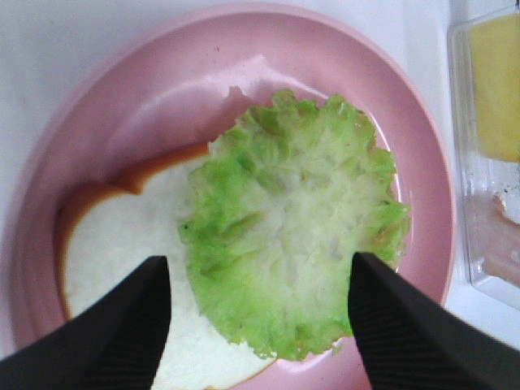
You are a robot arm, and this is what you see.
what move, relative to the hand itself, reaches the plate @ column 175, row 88 left 3.2 cm / up 4.9 cm / forward 6.1 cm
